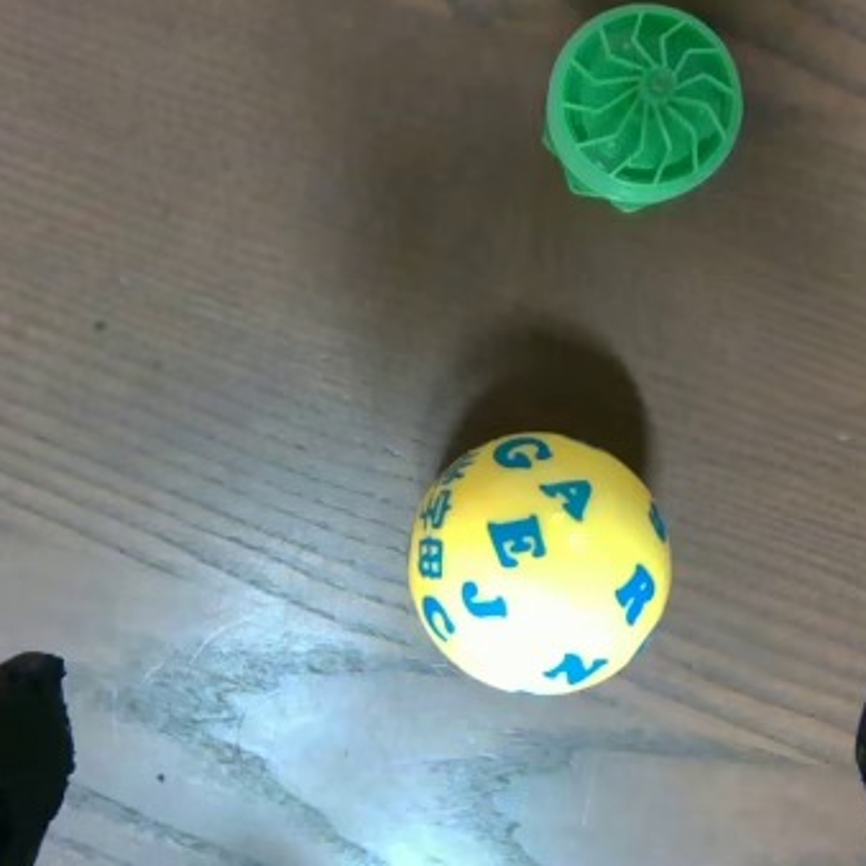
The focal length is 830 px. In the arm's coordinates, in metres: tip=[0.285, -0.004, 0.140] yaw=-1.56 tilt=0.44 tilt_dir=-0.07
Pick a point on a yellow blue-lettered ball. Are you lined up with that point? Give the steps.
Yellow blue-lettered ball: pixel (540, 535)
Spot straight below the gripper: (431, 542)
Offset right in the picture ≈ 0.023 m
Offset up in the picture ≈ 0.004 m
Picture right, in the arm's axes = (cos(yaw), sin(yaw)) = (cos(-1.56), sin(-1.56)) = (0.011, -1.000)
Picture up, in the arm's axes = (-sin(yaw), cos(yaw)) = (1.000, 0.011)
Move = offset right * picture right + offset up * picture up = 0.023 * (0.011, -1.000) + 0.004 * (1.000, 0.011) = (0.004, -0.023) m
Target = tip + move = (0.285, -0.004) + (0.004, -0.023) = (0.289, -0.027) m
Length of the move = sqrt(0.004^2 + (-0.023)^2) = 0.023 m
Lined up (within 0.02 m)? 0.023 >= 0.02, so no
